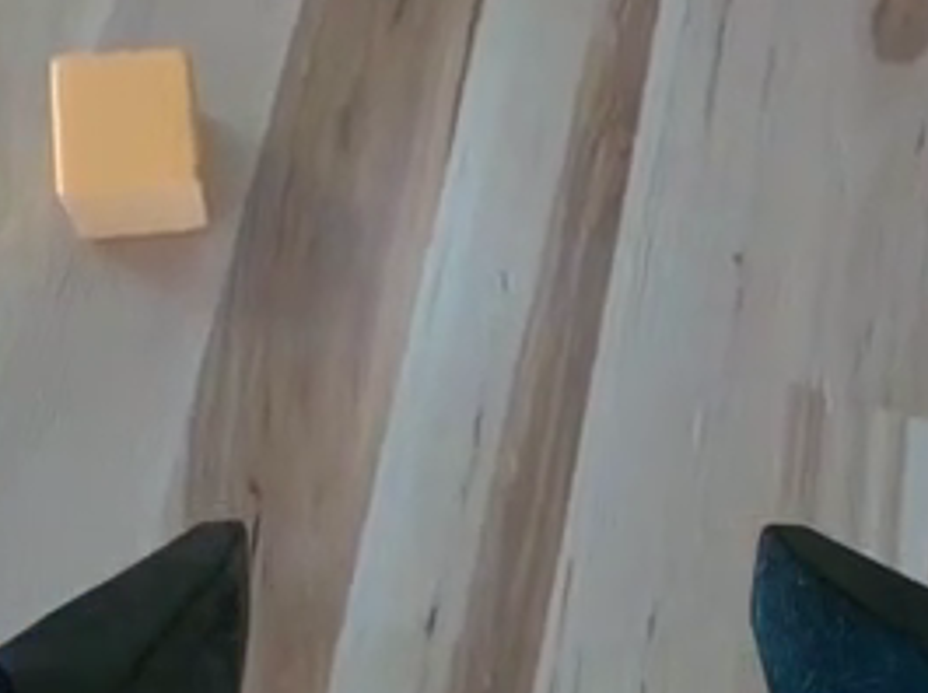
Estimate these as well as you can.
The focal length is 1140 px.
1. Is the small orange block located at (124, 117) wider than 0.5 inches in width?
yes
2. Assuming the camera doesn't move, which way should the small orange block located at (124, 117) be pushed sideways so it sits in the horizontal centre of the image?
right
